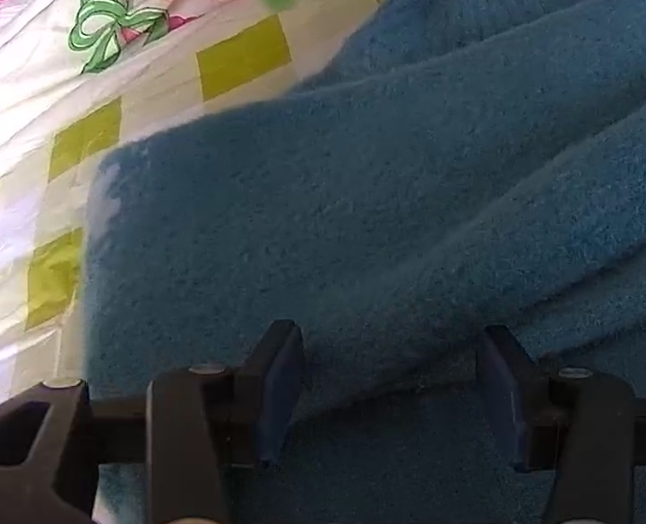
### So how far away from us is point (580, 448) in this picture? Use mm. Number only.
79

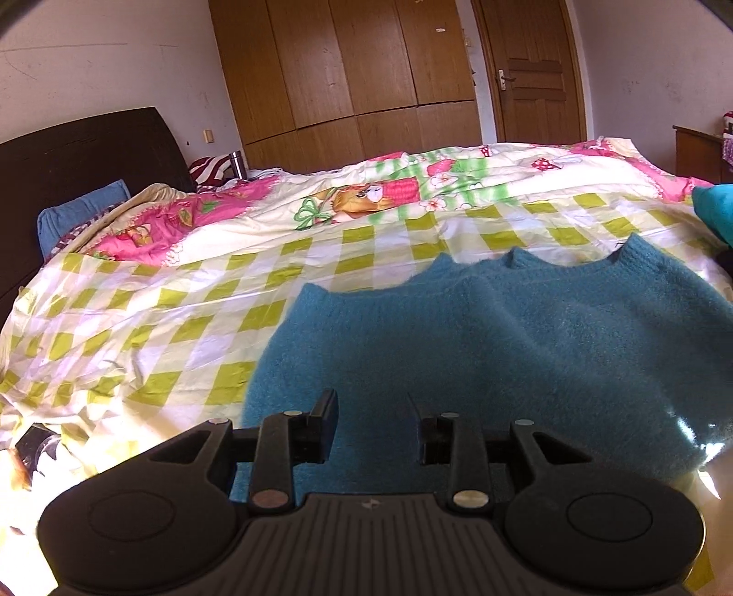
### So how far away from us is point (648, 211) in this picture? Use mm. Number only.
429

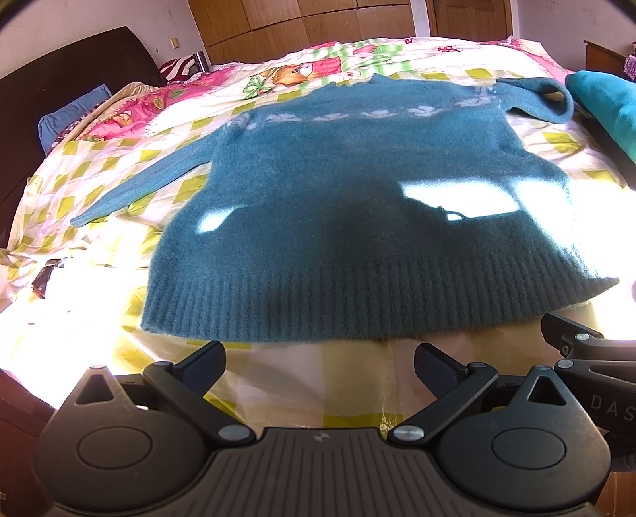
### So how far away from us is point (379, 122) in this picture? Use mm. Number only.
362

